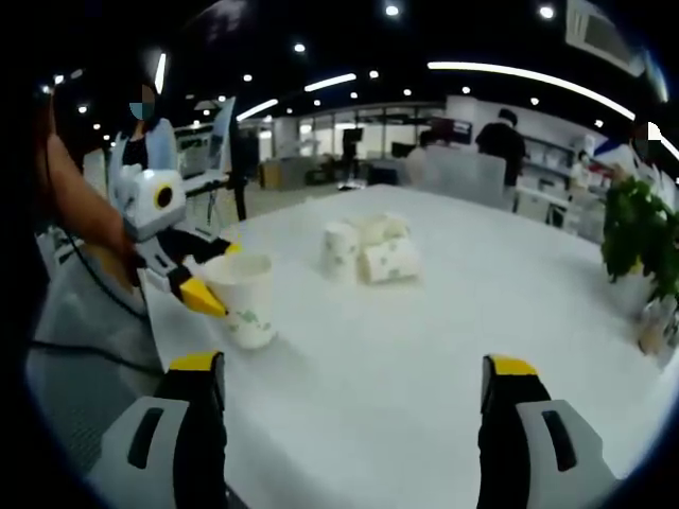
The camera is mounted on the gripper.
Give your best guess for how wide the white paper cup near (341, 235) is. Measure in meters. Answer: 0.057
What size is the white paper cup near (341, 235) along its longest edge in meters? Answer: 0.093
